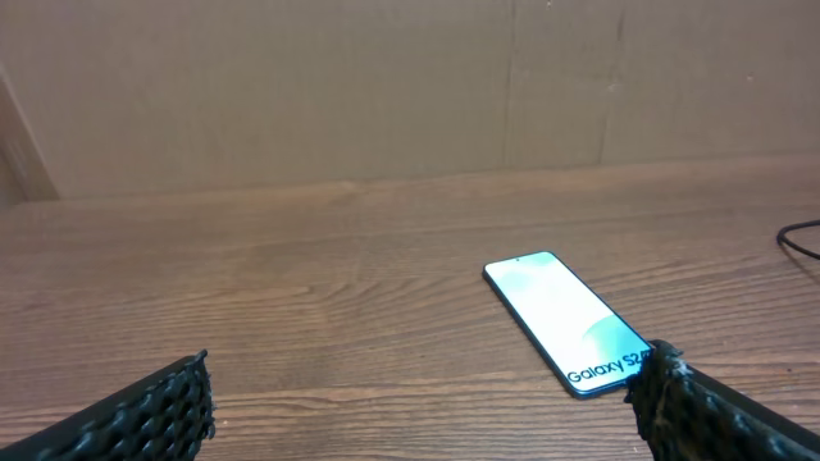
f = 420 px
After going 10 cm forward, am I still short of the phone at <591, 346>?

yes

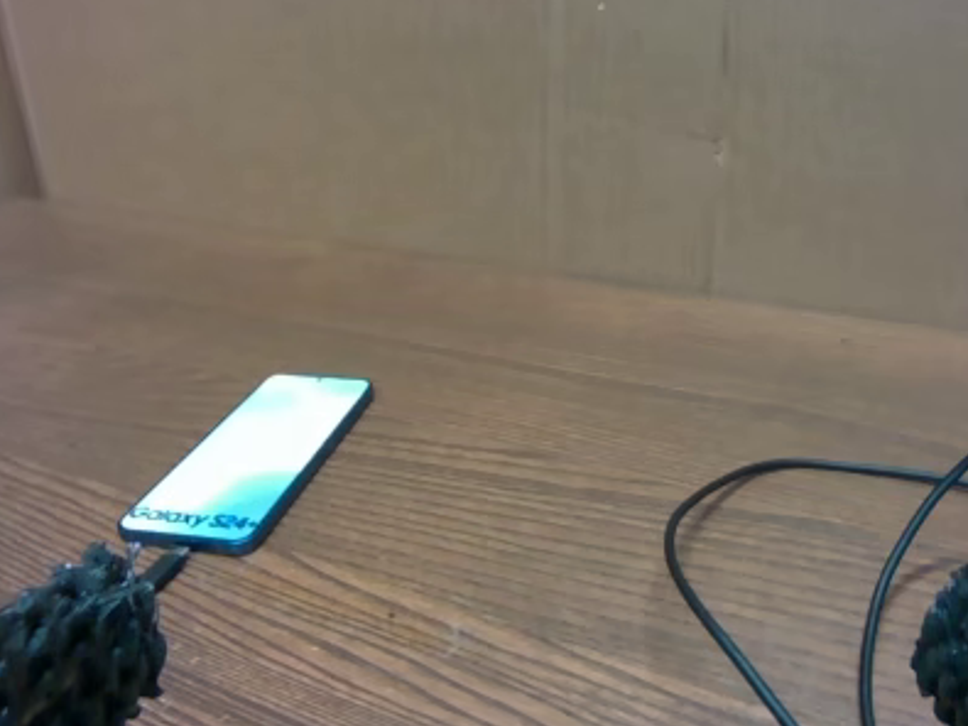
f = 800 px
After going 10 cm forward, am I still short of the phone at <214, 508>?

yes

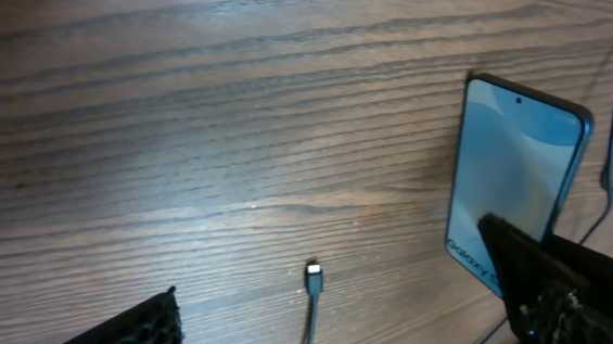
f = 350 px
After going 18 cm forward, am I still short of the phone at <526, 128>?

no

